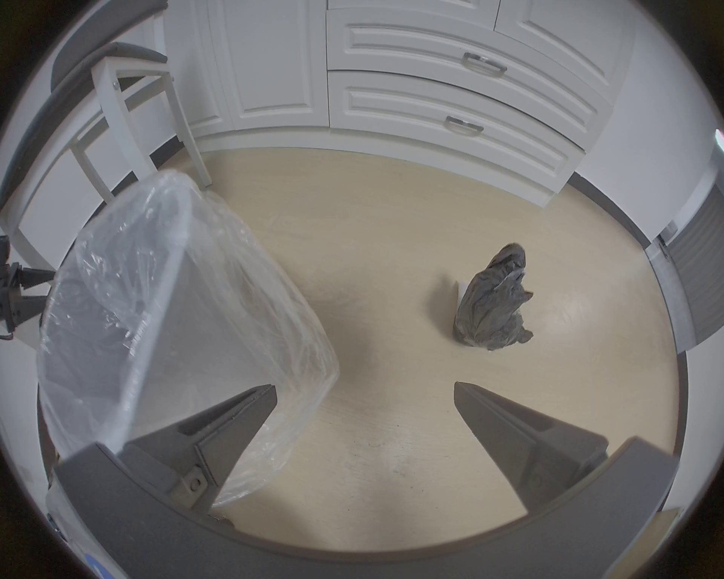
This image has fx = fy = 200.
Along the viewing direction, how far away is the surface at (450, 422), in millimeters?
The surface at (450, 422) sits about 238 mm away.

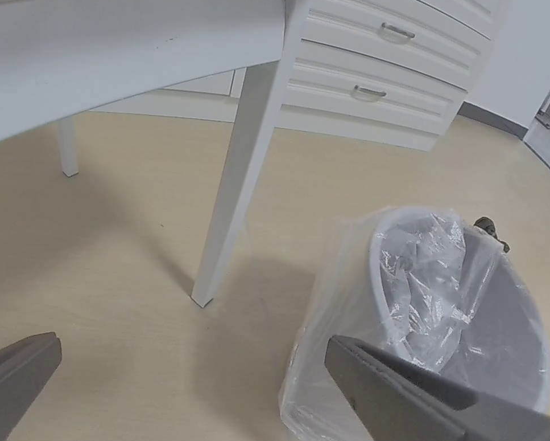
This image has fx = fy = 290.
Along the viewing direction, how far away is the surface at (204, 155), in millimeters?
The surface at (204, 155) sits about 657 mm away.

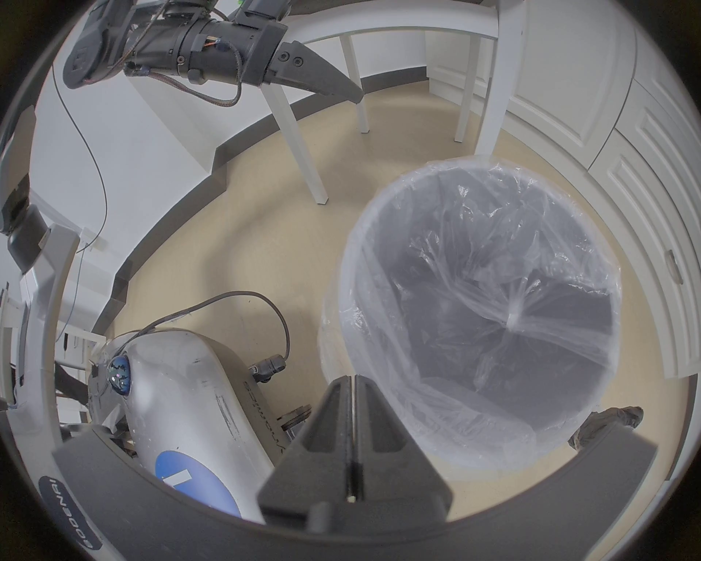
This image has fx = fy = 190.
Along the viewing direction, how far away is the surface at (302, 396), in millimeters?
The surface at (302, 396) sits about 318 mm away.

